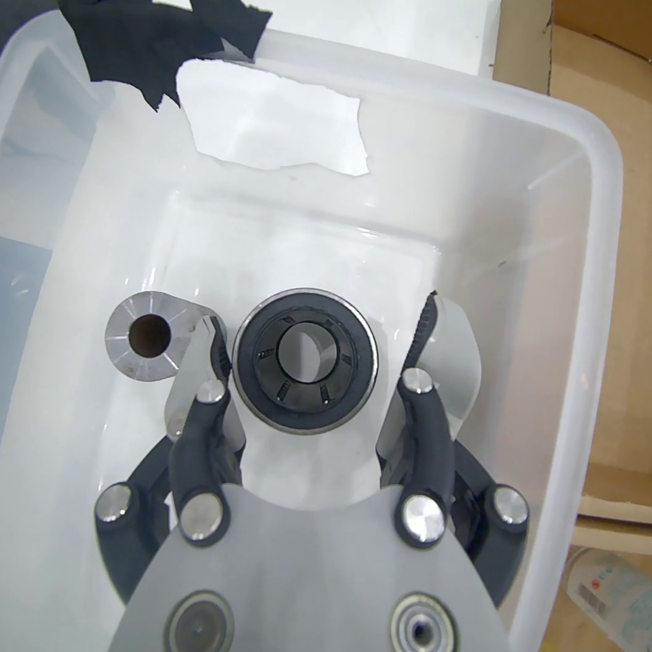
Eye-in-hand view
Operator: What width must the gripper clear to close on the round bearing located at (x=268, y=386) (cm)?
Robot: 5.0
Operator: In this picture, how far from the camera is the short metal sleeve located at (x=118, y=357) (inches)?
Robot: 4.7
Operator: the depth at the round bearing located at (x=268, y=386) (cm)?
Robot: 10.4
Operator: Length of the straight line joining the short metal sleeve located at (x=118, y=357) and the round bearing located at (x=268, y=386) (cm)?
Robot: 6.8
